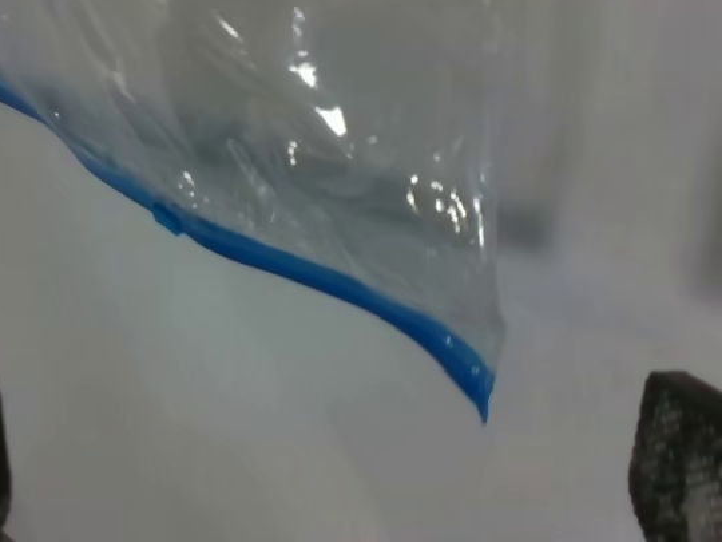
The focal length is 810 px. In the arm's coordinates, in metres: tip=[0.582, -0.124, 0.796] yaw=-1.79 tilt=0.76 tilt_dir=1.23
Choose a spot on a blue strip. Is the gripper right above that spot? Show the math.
Blue strip: at (461, 362)
Going straight down, the gripper lands at: (548, 282)
Error right in the picture: about -0.019 m
Error up in the picture: about -0.026 m
Picture right, in the arm's axes = (cos(yaw), sin(yaw)) = (cos(-1.79), sin(-1.79)) = (-0.217, -0.976)
Picture up, in the arm's axes = (-sin(yaw), cos(yaw)) = (0.976, -0.217)
Move = error right * picture right + error up * picture up = -0.019 * (-0.217, -0.976) + (-0.026) * (0.976, -0.217) = (-0.021, 0.024) m
Goal = tip + move = (0.582, -0.124) + (-0.021, 0.024) = (0.561, -0.100) m
Length of the move = sqrt((-0.021)^2 + 0.024^2) = 0.032 m
Lined up (within 0.02 m)? 0.032 >= 0.02, so no
